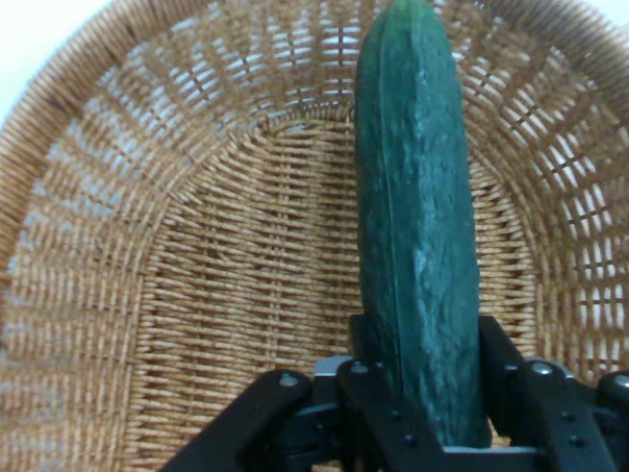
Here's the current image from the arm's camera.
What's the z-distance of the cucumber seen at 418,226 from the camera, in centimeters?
Approximately 15.8 centimeters.
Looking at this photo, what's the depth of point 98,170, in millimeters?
Approximately 273 millimeters.
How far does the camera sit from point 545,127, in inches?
Approximately 10.2 inches.
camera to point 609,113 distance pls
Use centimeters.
Approximately 23.1 centimeters.
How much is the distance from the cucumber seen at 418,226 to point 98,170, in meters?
Approximately 0.167 meters.
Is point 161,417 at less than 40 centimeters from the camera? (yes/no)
Yes.
